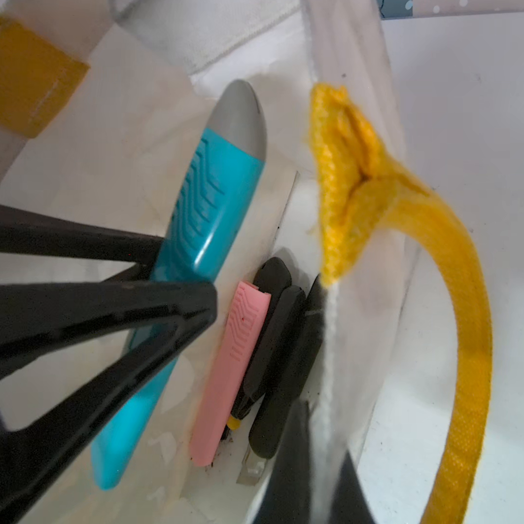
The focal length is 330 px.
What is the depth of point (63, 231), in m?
0.101
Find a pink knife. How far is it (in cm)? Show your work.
Pixel: (230, 371)
Endpoints: (196, 465), (255, 287)
Apparent size = √((255 − 196)² + (465 − 287)²) = 188 px
Physical size ≈ 13.9 cm
Depth = focal length × physical size ÷ apparent size = 330 × 13.9 ÷ 188 = 24.4 cm
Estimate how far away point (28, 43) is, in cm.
11.8
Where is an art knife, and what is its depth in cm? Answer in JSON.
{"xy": [204, 223], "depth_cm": 10.3}
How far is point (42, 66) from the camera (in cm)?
12.3
